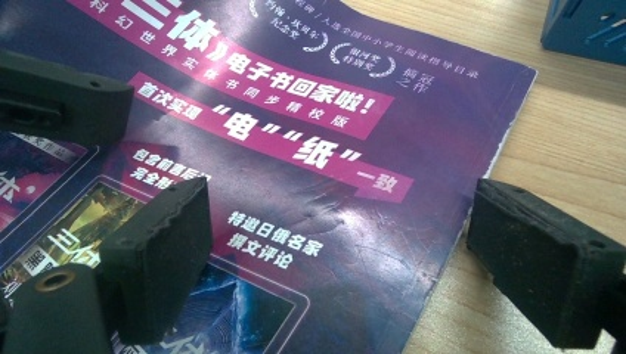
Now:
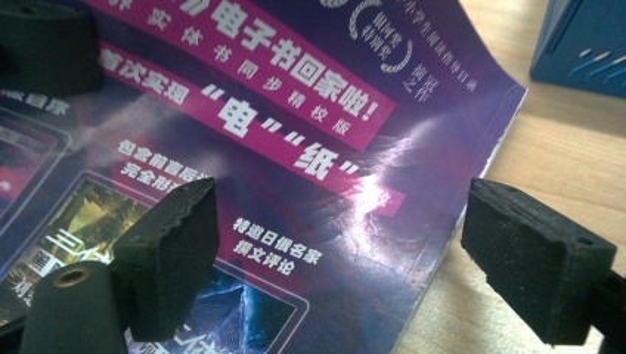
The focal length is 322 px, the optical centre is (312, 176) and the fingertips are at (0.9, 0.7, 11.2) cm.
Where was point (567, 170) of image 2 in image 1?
[584, 146]
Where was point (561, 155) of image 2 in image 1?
[578, 130]
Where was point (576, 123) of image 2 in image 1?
[593, 94]
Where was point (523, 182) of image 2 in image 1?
[537, 159]
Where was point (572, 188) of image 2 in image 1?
[590, 165]
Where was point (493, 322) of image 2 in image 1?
[509, 313]
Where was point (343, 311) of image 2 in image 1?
[347, 308]
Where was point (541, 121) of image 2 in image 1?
[554, 93]
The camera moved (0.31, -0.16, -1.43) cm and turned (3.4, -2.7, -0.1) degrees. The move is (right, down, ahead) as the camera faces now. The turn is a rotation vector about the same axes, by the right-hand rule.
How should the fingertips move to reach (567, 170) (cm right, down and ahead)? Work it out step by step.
Match in image 1: (584, 146)
Lens distortion: small
With the camera's turn undone = (584, 146) rotated by (-3.4, 2.7, 0.1) degrees = (610, 165)
Parallax in x = 610 - 567 = 43 px
Pixels from centre = 610 - 312 = 298 px
Depth = (focal length * move right - pixels from centre * move ahead) / parallax = (322 * 0.31 - 298 * (-1.43)) / 43 = (99.82 - (-426.14)) / 43 = 525.96 / 43 = 12.2 cm
Right of the camera = (x - centre x) * depth / focal length = (567 - 312) * 12.2 / 322 = 9.7 cm
Down from the camera = (y - centre y) * depth / focal length = (170 - 176) * 12.2 / 322 = -0.2 cm
From the fingertips = (right, down, depth) - fingertips = (9.7, -0.2, 12.2) - (0.9, 0.7, 11.2) = (8.8, -0.9, 1.0) cm
If I closed now, would that point be between the fingertips? no
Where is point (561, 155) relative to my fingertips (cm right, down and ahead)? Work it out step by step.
Match in image 1: (578, 130)
Lens distortion: small
With the camera's turn undone = (578, 130) rotated by (-3.4, 2.7, 0.1) degrees = (603, 148)
Parallax in x = 603 - 561 = 42 px
Pixels from centre = 603 - 312 = 291 px
Depth = (focal length * move right - pixels from centre * move ahead) / parallax = (322 * 0.31 - 291 * (-1.43)) / 42 = (99.82 - (-416.13)) / 42 = 515.95 / 42 = 12.3 cm
Right of the camera = (x - centre x) * depth / focal length = (561 - 312) * 12.3 / 322 = 9.5 cm
Down from the camera = (y - centre y) * depth / focal length = (155 - 176) * 12.3 / 322 = -0.8 cm
From the fingertips = (right, down, depth) - fingertips = (9.5, -0.8, 12.3) - (0.9, 0.7, 11.2) = (8.6, -1.5, 1.1) cm
If I closed now, would that point be between the fingertips? no
